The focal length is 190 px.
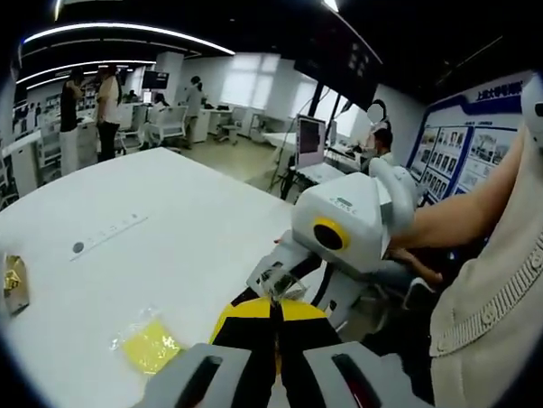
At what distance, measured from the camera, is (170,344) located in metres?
0.20

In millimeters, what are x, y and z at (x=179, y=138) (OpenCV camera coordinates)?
(-1779, -1276, 3257)

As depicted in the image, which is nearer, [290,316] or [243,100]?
[290,316]

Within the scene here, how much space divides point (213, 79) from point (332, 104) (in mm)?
3551

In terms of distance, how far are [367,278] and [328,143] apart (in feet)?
5.66

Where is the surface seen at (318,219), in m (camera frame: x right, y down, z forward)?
(0.029, 0.010, 0.113)

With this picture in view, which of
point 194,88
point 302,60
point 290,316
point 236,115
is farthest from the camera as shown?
point 236,115

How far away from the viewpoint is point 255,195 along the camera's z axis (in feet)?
2.51

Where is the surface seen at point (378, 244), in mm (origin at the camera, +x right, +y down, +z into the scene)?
(64, 24, 100)

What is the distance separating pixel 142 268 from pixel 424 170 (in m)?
3.70

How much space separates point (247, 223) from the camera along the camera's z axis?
59.0 centimetres

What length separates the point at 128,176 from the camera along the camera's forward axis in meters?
0.65

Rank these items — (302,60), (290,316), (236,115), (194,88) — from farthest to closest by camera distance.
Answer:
(236,115)
(194,88)
(302,60)
(290,316)

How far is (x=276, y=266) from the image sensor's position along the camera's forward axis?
15.0 centimetres

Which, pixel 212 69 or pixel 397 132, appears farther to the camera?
pixel 212 69

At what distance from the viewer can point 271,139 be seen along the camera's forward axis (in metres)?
2.14

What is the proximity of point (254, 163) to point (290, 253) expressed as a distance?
3427 millimetres

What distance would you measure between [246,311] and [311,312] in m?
0.03

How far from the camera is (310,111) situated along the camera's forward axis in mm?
861

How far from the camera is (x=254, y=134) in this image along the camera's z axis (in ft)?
15.47

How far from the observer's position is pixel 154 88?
99.69 inches

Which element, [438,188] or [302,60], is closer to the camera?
[302,60]

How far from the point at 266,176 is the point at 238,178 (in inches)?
20.47
